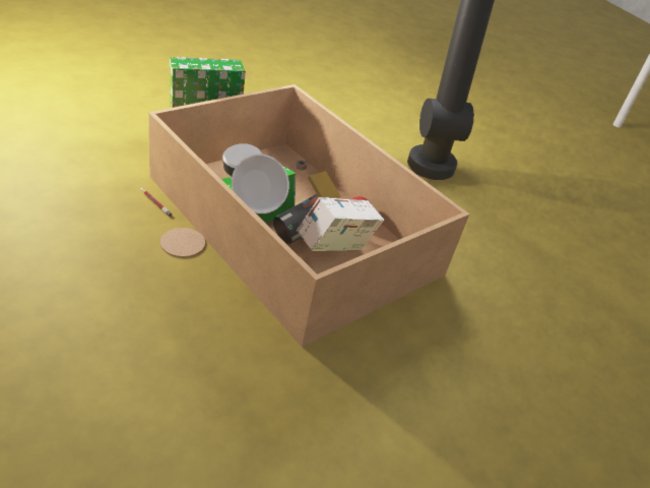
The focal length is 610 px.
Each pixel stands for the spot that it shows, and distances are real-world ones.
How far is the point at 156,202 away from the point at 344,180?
1.480 ft

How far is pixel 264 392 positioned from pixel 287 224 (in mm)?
389

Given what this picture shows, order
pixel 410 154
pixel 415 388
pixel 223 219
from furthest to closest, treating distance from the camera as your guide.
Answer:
pixel 410 154 > pixel 223 219 > pixel 415 388

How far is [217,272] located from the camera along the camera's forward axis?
1228 mm

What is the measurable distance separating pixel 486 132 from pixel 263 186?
92.2 cm

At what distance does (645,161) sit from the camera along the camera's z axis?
6.365 feet

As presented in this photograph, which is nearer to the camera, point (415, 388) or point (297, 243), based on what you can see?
point (415, 388)

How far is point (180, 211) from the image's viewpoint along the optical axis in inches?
53.41

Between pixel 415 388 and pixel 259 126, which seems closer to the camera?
pixel 415 388

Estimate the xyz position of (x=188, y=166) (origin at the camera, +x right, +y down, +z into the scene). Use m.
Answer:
(-0.281, -0.160, 1.256)

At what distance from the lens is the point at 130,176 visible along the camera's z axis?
4.681 feet

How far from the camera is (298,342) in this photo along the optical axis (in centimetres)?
112.1

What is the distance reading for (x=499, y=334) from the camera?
48.27 inches

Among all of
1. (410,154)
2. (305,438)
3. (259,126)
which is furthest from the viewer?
(410,154)

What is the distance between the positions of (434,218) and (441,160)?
378 millimetres

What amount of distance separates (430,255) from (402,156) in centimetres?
54.8

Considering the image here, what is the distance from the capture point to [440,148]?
5.275 feet

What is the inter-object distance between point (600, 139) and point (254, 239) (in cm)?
139.8

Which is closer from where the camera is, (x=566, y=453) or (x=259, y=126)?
(x=566, y=453)

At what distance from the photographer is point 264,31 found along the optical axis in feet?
7.354

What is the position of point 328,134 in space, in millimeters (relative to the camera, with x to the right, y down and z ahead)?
(9, -268, 1495)

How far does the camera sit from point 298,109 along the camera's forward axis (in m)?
1.560

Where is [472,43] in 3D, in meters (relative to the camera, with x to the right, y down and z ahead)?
(0.353, -0.480, 1.458)
